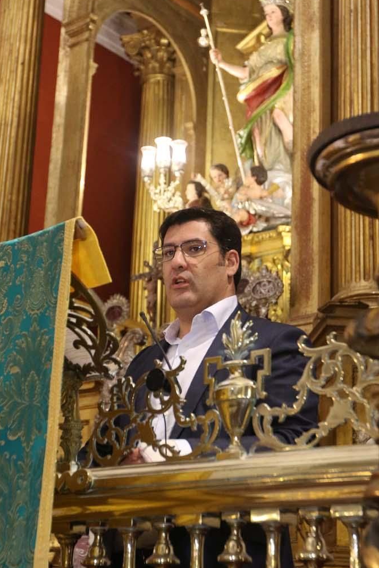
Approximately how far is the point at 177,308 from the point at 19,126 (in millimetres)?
3175

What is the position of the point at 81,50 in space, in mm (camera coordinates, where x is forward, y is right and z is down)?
(5144, -521, -1124)

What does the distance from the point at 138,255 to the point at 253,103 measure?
114 cm

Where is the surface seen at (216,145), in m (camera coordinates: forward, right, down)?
(5.54, 0.14, -0.72)

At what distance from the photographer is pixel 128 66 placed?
7.36 metres

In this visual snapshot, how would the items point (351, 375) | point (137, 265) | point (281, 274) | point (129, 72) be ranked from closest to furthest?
point (351, 375) → point (281, 274) → point (137, 265) → point (129, 72)

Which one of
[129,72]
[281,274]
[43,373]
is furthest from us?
[129,72]

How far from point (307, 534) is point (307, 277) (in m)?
2.42

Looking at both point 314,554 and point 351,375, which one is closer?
point 314,554

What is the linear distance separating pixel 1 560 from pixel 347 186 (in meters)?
0.93

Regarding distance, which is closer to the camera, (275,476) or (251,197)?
(275,476)

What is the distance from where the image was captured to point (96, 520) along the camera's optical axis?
179 centimetres

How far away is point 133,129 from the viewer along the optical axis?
7299 mm

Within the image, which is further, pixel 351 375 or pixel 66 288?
pixel 351 375

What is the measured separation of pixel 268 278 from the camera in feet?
14.3

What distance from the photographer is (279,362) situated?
1952 millimetres

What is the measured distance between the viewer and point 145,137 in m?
6.25

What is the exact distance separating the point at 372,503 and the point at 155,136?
522 centimetres

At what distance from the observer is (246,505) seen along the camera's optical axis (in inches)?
61.6

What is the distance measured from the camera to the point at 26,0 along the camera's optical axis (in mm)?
5418

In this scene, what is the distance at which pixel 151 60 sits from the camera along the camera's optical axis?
6313 mm

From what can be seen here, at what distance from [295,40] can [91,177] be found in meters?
2.92

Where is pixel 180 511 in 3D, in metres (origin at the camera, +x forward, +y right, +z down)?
(1.65, -0.01, 0.35)
